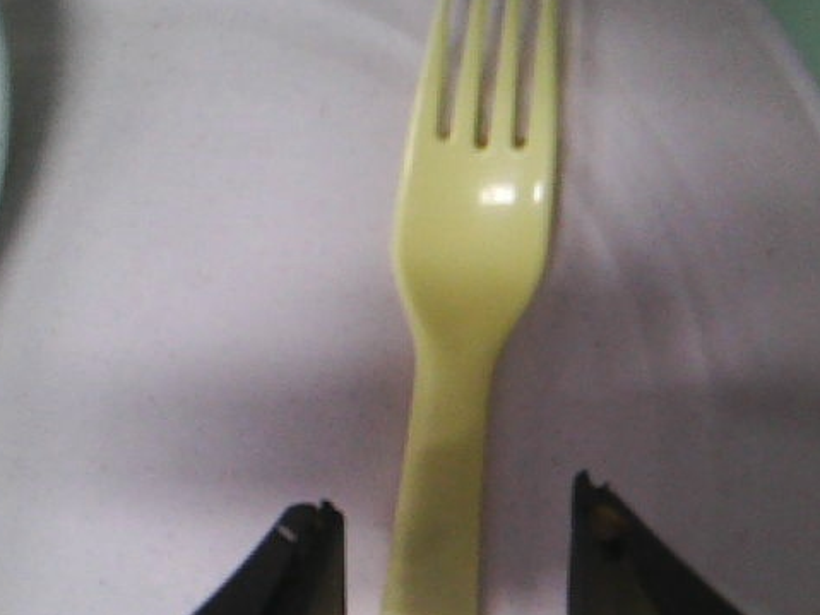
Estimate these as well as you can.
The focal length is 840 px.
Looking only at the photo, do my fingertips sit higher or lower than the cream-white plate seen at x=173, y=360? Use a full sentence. In the photo, the fingertips appear lower than the cream-white plate seen at x=173, y=360.
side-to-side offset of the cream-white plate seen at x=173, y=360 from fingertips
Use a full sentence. The sideways correction needed to align the end effector with the cream-white plate seen at x=173, y=360 is 0.050 m left.
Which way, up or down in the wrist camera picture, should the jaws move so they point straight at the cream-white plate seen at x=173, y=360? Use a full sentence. In the wrist camera image, pointing straight at the cream-white plate seen at x=173, y=360 requires the gripper to move up.
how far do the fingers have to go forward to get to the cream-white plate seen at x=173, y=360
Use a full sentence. The forward offset of the cream-white plate seen at x=173, y=360 from the gripper's fingertips along the gripper's pointing direction is 0.040 m.
